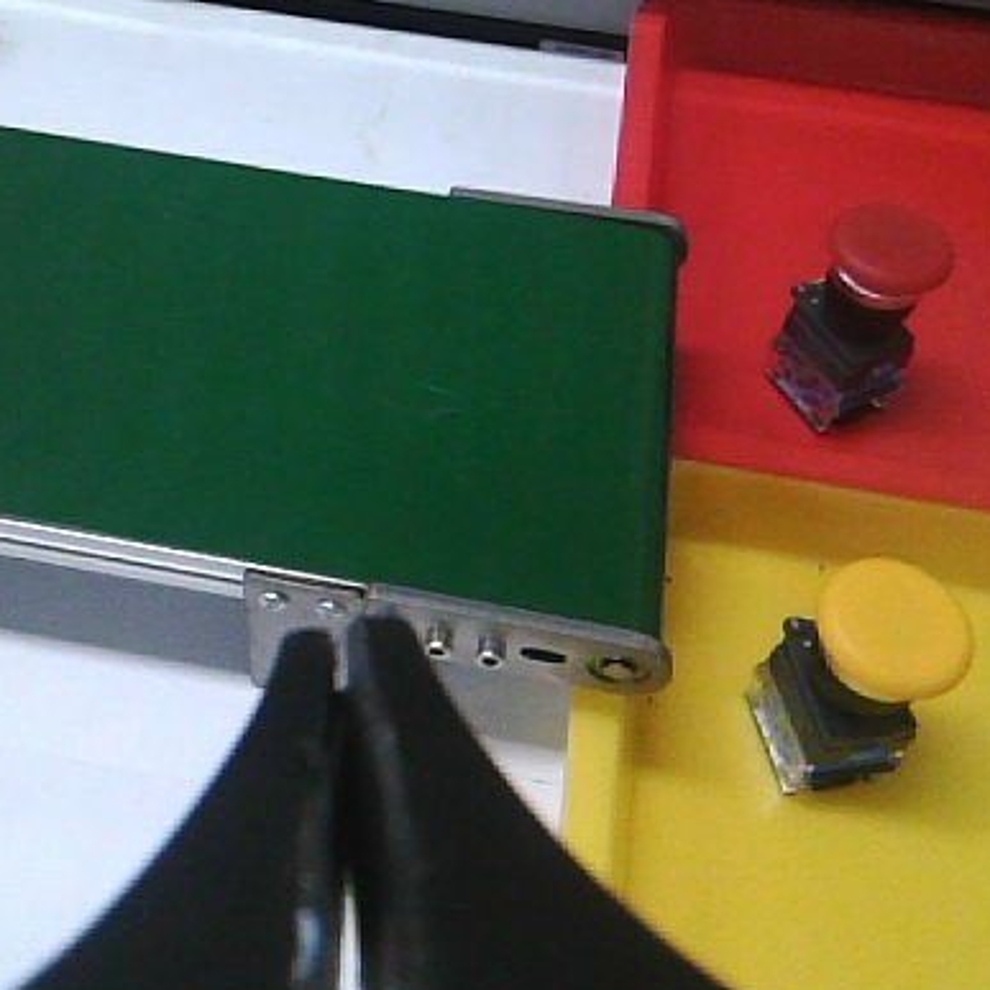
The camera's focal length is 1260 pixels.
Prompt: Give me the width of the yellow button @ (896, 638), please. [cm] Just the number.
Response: 3.7

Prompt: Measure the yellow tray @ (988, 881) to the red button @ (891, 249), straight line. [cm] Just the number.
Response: 18.5

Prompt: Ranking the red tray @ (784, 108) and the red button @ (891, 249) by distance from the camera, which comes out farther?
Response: red tray

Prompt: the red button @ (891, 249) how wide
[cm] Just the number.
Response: 3.6

